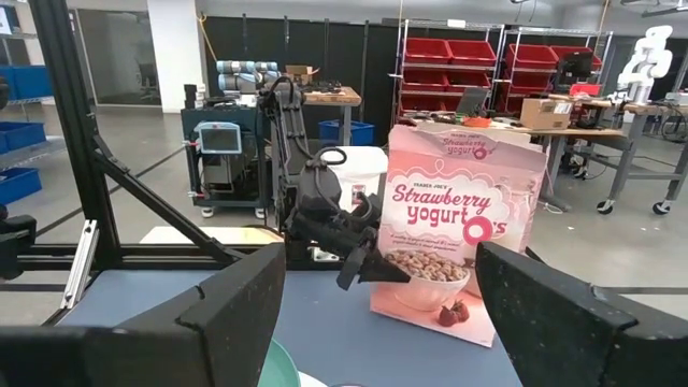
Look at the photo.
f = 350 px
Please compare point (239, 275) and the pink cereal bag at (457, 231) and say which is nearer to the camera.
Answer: point (239, 275)
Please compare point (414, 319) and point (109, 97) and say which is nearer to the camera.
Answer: point (414, 319)
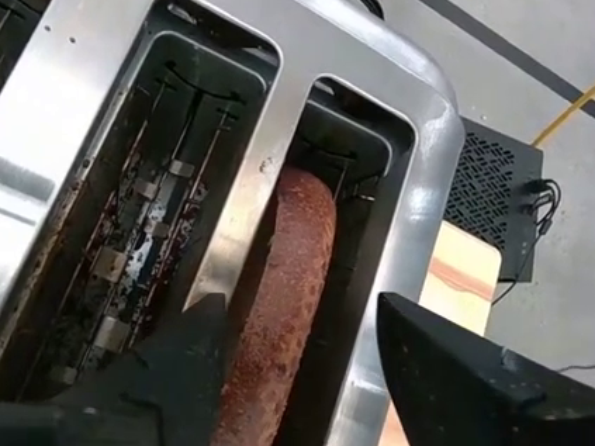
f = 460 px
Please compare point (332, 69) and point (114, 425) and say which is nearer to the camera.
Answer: point (114, 425)
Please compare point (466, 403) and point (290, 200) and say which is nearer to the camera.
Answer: point (466, 403)
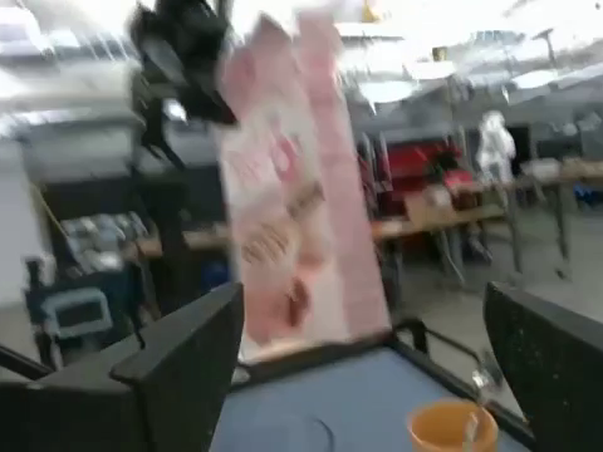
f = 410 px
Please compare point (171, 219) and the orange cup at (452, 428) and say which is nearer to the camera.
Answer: orange cup at (452, 428)
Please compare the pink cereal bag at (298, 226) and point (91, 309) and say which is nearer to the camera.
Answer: pink cereal bag at (298, 226)
